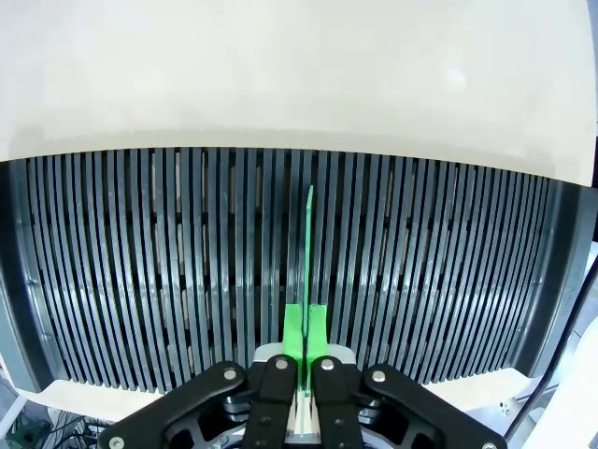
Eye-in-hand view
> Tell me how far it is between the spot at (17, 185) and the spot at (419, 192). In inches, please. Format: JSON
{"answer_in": 10.6}
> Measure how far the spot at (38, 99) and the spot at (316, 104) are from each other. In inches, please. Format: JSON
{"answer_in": 8.0}
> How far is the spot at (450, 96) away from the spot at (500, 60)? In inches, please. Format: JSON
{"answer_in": 2.5}
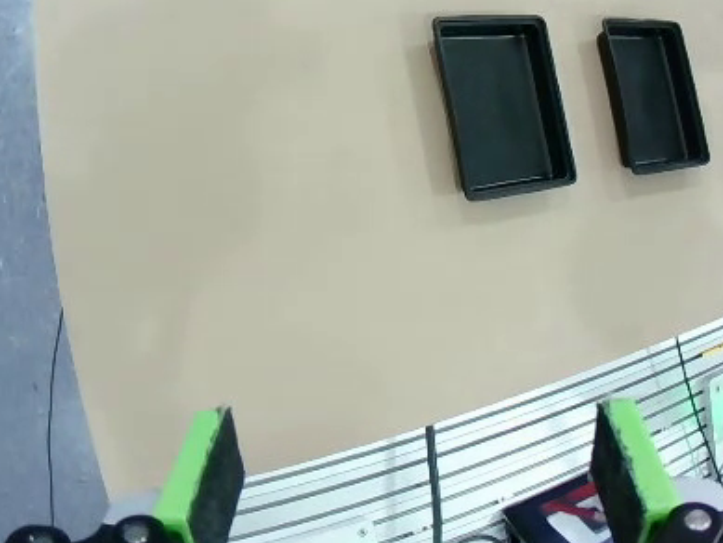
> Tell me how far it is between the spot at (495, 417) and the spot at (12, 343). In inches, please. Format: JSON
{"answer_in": 39.9}
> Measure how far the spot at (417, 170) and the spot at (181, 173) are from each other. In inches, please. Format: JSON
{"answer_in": 9.0}
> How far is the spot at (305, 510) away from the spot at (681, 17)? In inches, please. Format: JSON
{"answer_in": 31.2}
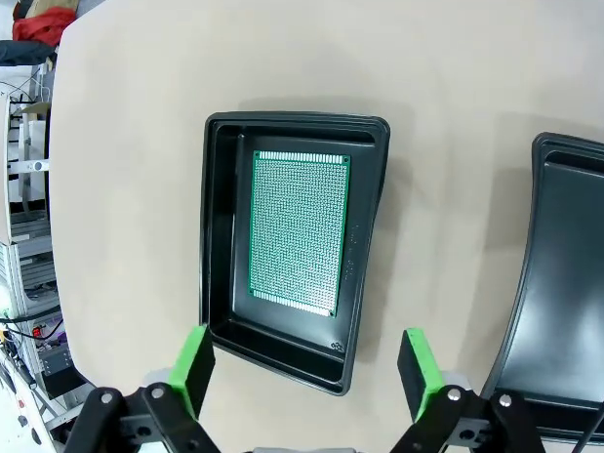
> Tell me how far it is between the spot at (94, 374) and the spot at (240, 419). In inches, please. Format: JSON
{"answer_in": 12.7}
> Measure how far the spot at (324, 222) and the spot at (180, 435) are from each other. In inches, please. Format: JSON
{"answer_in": 7.5}
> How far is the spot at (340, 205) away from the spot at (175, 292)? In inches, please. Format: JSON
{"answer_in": 7.9}
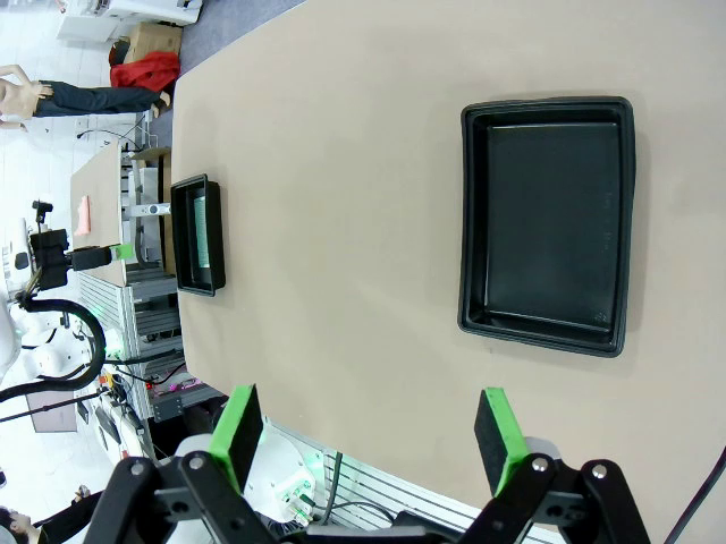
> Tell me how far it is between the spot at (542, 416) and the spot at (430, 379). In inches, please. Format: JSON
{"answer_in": 4.8}
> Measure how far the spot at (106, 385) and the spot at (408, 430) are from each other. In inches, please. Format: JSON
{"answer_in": 73.7}
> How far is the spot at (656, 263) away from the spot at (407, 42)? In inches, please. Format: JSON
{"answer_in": 12.2}
